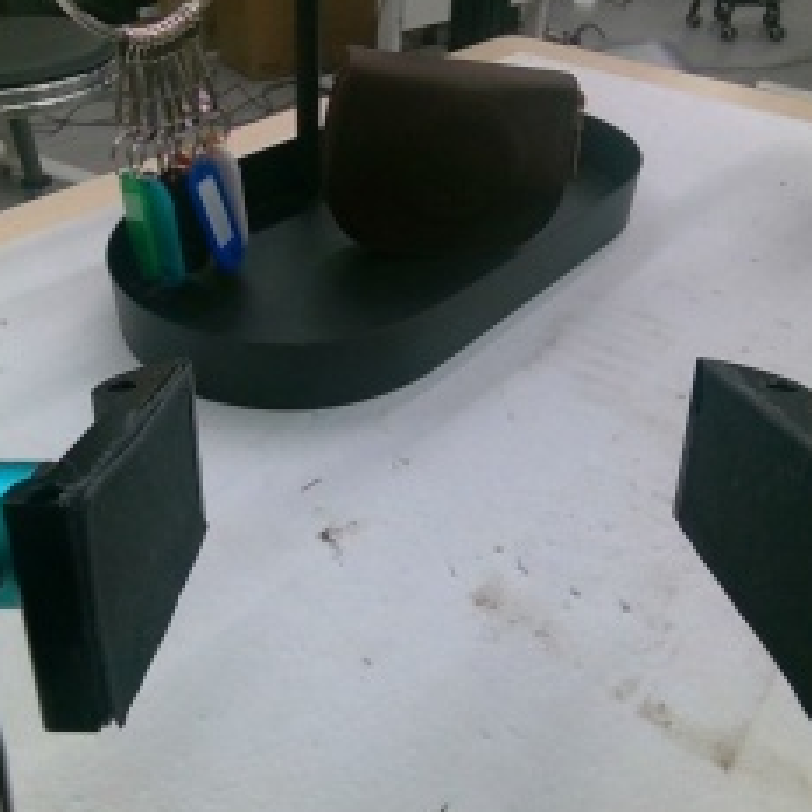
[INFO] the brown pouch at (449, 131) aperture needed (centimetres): 10.8
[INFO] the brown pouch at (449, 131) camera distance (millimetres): 313
